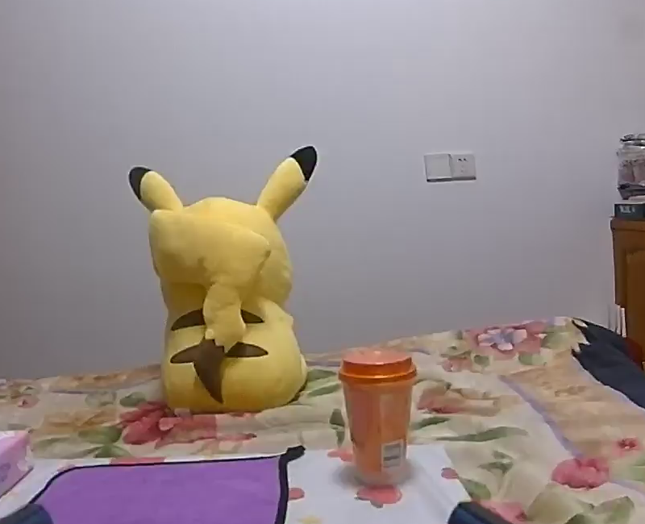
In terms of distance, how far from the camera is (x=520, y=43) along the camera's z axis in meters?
1.927

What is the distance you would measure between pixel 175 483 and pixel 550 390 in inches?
24.55

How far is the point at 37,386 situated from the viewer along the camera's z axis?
1.155 m

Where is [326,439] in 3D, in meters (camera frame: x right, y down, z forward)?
(0.008, 0.240, 0.785)

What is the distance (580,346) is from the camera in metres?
1.085

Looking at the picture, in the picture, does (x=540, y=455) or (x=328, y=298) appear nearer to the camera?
(x=540, y=455)

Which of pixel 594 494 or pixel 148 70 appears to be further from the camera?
pixel 148 70

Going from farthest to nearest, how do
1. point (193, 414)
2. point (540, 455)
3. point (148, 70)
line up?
point (148, 70)
point (193, 414)
point (540, 455)

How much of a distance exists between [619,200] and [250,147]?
1.298m

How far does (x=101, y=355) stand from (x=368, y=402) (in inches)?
63.29

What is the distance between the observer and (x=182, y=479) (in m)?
0.633

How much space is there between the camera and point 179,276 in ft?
3.065

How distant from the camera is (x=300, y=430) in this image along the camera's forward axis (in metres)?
0.830

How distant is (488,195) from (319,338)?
75.1cm

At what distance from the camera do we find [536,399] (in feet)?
2.894

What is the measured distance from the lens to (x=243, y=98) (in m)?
1.931

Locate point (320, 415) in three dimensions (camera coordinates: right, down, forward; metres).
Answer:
(-0.002, 0.233, 0.889)
